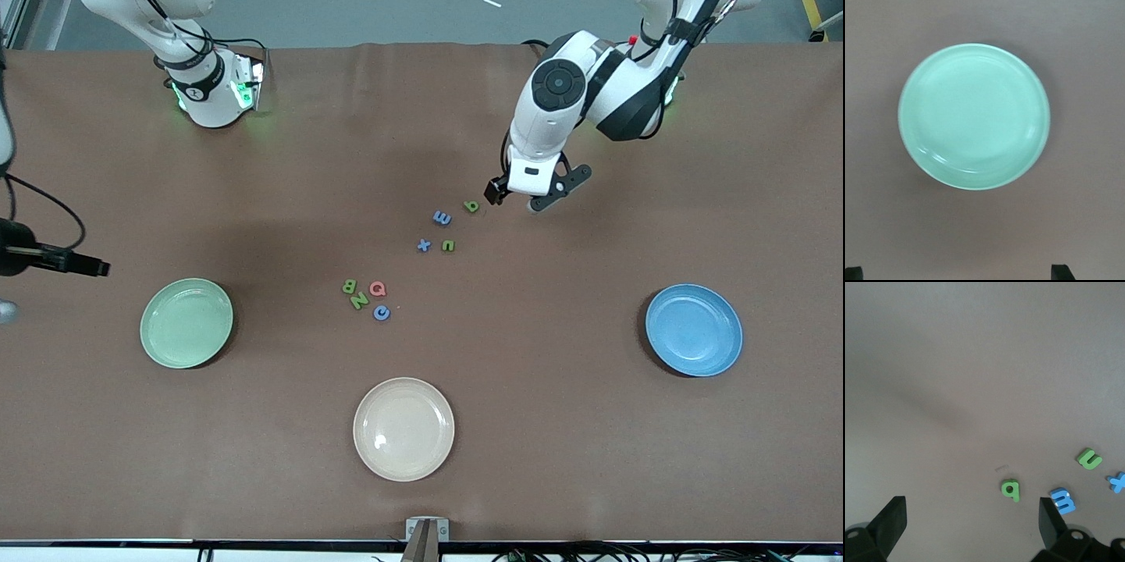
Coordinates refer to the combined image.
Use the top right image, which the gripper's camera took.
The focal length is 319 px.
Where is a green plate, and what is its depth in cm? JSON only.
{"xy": [974, 116], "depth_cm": 44.1}
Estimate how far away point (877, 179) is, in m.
0.487
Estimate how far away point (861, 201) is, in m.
0.503
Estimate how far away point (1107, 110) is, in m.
0.430
